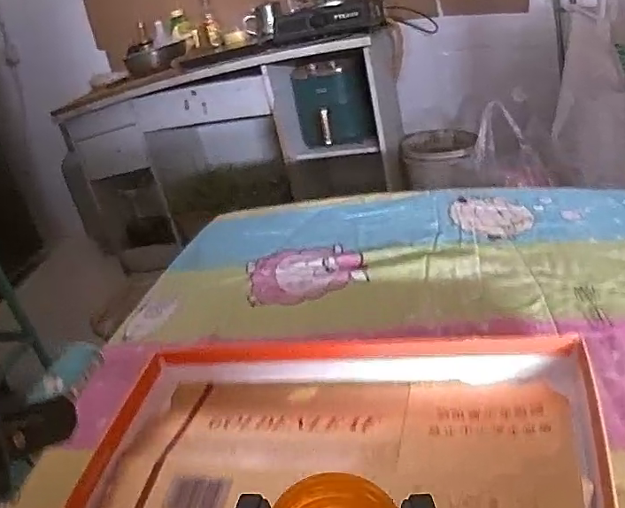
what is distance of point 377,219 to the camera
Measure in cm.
The camera is 59.1 cm from point 377,219.
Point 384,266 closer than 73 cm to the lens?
yes
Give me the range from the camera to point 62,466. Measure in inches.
Approximately 13.7 in.
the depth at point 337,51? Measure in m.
Estimated at 1.656 m.
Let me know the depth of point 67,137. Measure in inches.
The depth is 78.8 in.
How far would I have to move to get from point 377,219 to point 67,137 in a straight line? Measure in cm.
Approximately 180.7 cm.
